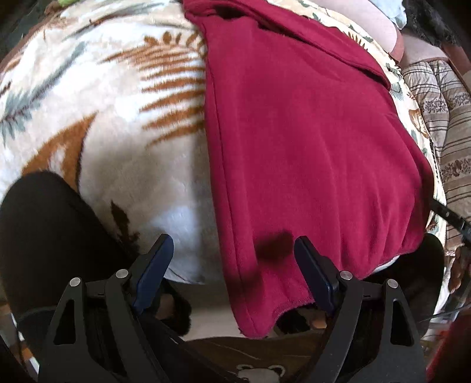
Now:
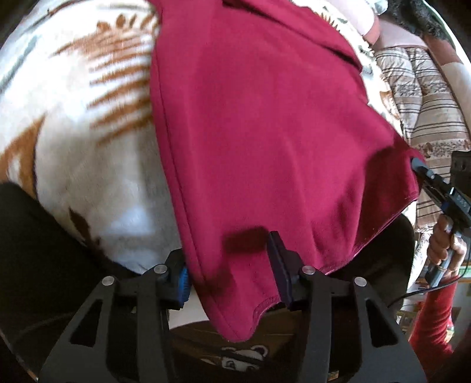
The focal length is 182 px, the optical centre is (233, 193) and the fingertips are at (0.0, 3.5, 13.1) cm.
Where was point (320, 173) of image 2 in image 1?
[353, 186]
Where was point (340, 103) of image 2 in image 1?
[372, 121]
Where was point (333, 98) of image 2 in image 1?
[365, 116]
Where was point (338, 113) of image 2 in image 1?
[370, 130]
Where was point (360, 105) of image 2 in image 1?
[391, 122]
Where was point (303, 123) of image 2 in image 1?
[339, 138]
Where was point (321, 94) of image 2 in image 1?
[354, 112]
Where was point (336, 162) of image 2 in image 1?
[371, 178]
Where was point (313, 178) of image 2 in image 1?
[346, 191]
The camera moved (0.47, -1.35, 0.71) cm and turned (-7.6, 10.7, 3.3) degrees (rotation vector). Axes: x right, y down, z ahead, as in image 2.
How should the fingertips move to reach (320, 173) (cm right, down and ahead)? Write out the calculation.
Same point in image 1: (353, 186)
Lens distortion: significant, but it mostly cancels in the depth
With the camera's turn undone = (353, 186) rotated by (7.6, -10.7, -3.3) degrees = (309, 158)
Parallax in y = 158 - 173 = -15 px
Pixels from centre = 158 - 193 = -35 px
Depth = (focal length × move down - pixels from centre × move ahead) / parallax = (182 × (-1.35) - (-35) × 0.71) / (-15) = (-245.7 - (-24.85)) / (-15) = -220.85 / (-15) = 14.7 cm
Right of the camera ≈ 7.7 cm
Down from the camera ≈ -1.7 cm
Offset = (right, down, depth) - fingertips = (7.7, -1.7, 14.7) - (0.0, 3.5, 13.1) = (7.7, -5.2, 1.6) cm
Would closing now pinch that exact spot? no
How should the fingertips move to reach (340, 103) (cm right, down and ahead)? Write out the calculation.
Same point in image 1: (372, 121)
Lens distortion: too large to triangulate
Depth ≈ 15.1 cm
Right of the camera ≈ 11.4 cm
Down from the camera ≈ -9.5 cm
Offset = (right, down, depth) - fingertips = (11.4, -9.5, 15.1) - (0.0, 3.5, 13.1) = (11.4, -13.0, 2.0) cm
Would closing now pinch that exact spot? no
